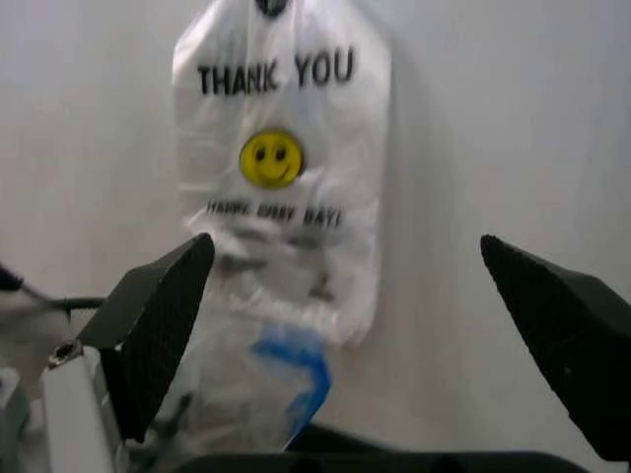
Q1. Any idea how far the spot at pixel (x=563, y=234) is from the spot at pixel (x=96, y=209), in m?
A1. 0.751 m

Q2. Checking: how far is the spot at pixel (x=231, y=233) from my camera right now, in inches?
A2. 19.0 in

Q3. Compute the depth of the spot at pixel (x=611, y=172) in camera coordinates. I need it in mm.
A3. 350 mm

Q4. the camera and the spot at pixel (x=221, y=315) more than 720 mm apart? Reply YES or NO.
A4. NO

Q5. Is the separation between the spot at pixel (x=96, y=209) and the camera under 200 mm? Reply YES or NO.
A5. NO

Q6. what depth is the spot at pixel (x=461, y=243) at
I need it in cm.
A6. 41.0 cm

